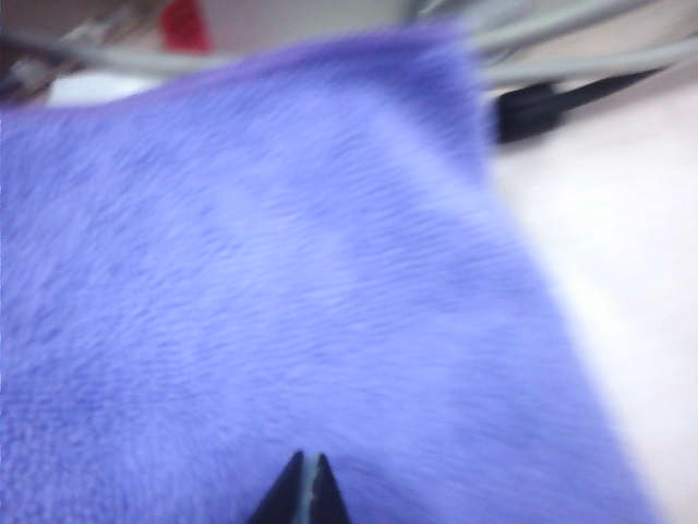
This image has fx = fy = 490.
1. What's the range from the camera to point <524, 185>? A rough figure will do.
Roughly 6 inches.
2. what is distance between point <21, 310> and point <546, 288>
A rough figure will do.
The distance is about 4 inches.
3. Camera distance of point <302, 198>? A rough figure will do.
I'd estimate 4 inches.
